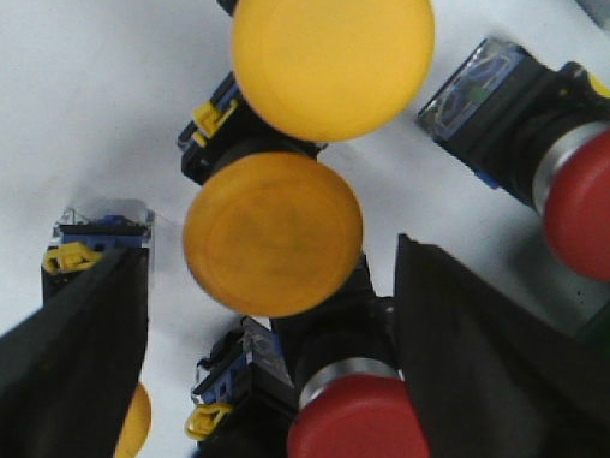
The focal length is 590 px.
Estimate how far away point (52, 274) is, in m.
0.163
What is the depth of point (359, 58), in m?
0.110
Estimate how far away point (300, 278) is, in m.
0.127
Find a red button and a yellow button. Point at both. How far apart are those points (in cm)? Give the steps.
Red button: at (598, 213), depth: about 12.9 cm
Yellow button: at (334, 30), depth: about 10.8 cm
Offset in the image plane: about 6.9 cm
Depth offset = 12.9 - 10.8 = 2.1 cm
Total distance = sqrt(offset in the image plane^2 + depth offset^2) = sqrt(6.9^2 + 2.1^2) = 7.2 cm
